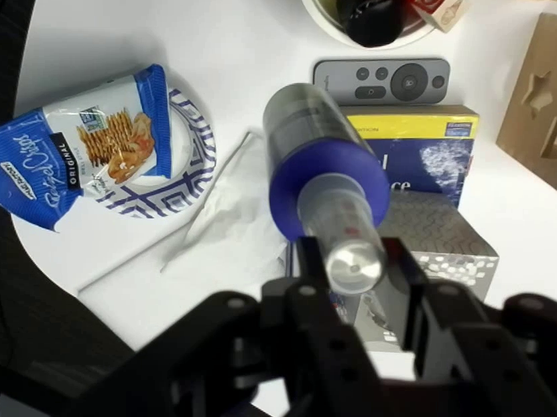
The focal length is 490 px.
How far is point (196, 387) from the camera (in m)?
0.100
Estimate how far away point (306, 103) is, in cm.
25.5
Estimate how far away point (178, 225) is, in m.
0.578
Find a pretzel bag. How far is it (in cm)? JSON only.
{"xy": [71, 151], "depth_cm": 46.0}
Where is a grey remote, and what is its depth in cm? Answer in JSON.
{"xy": [363, 82], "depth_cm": 49.8}
